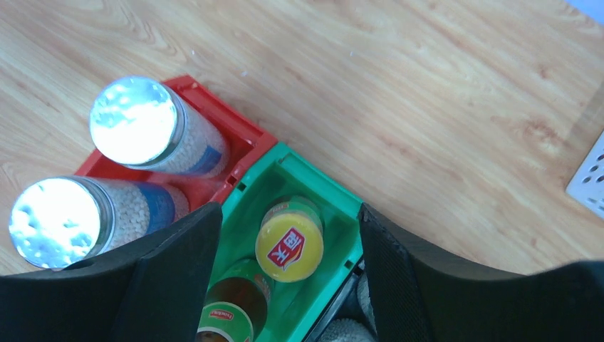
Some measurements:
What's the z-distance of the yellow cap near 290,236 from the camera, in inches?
I'd say 10.0 inches.

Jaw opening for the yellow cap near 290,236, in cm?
Around 5.6 centimetres across.

